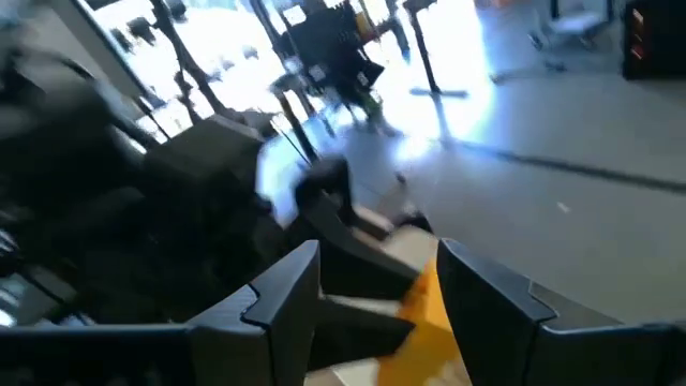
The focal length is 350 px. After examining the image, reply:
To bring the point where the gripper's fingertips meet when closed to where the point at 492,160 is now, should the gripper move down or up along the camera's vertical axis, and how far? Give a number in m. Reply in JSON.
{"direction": "up", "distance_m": 0.231}

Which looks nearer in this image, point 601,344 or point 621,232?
point 601,344

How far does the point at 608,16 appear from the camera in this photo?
2.859 metres

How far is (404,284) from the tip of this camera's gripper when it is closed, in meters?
0.083

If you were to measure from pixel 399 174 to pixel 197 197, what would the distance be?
91.84 inches

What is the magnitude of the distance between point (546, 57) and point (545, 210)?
6.869 ft

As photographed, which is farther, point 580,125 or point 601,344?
point 580,125

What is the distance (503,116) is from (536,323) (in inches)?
108.80

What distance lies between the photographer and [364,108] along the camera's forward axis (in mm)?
3573

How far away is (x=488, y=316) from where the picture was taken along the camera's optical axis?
0.074 metres

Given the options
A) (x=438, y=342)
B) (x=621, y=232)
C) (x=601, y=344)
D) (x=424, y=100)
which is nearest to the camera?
(x=601, y=344)

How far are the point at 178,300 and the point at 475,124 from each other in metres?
2.693

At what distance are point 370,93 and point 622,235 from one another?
258.7 centimetres

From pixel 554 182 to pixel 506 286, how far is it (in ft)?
6.584

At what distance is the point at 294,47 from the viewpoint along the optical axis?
267.5 cm

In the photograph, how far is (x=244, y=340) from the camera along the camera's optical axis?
49 millimetres

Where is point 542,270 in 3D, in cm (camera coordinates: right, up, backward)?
(80.0, -31.4, -141.3)

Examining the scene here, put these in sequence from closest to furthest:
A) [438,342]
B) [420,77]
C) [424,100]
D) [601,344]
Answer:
[601,344], [438,342], [424,100], [420,77]

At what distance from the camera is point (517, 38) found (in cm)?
375.1

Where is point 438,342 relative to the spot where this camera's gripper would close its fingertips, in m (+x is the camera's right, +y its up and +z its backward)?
(0.029, -0.047, -0.043)

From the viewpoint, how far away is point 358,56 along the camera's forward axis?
9.761ft

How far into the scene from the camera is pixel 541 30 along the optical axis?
3373 millimetres

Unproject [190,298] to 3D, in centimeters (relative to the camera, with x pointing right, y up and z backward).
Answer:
(-6.8, -4.5, -14.8)

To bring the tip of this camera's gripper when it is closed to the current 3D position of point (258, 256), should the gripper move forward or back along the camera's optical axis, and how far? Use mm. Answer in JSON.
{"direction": "forward", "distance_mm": 53}

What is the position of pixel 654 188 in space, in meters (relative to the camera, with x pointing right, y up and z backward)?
(1.361, 0.028, -1.522)

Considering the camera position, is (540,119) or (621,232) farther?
(540,119)

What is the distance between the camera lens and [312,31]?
2697mm
